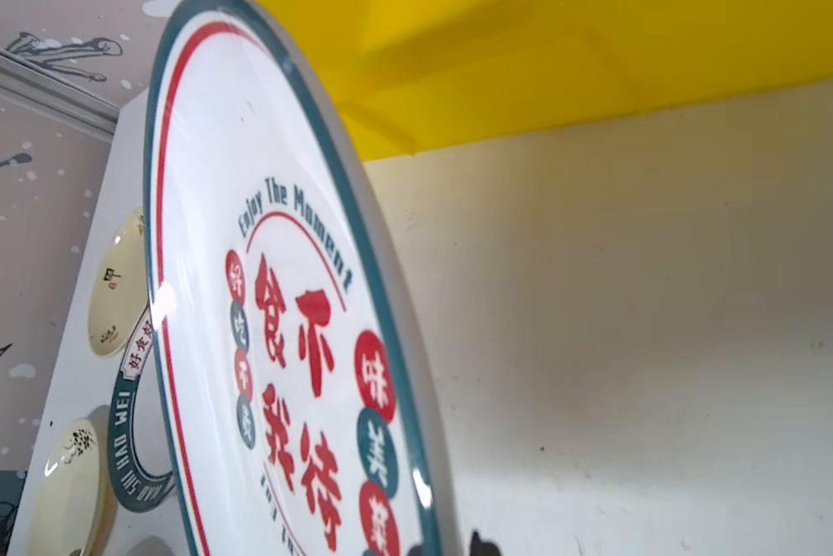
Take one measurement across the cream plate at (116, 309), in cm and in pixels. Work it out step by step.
True size ≈ 14.6 cm
Edges: (109, 355), (132, 212)
Size in pixels = √((132 - 109)² + (355 - 212)²) = 145 px
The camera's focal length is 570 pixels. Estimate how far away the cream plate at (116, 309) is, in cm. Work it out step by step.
Depth = focal length · true size / size in pixels = 570 · 14.6 / 145 = 57.4 cm
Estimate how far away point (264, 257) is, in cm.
16.5
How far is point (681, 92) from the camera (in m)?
0.26
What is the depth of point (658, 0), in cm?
19.4
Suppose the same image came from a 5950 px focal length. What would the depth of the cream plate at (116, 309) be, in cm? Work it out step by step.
Depth = focal length · true size / size in pixels = 5950 · 14.6 / 145 = 599.1 cm
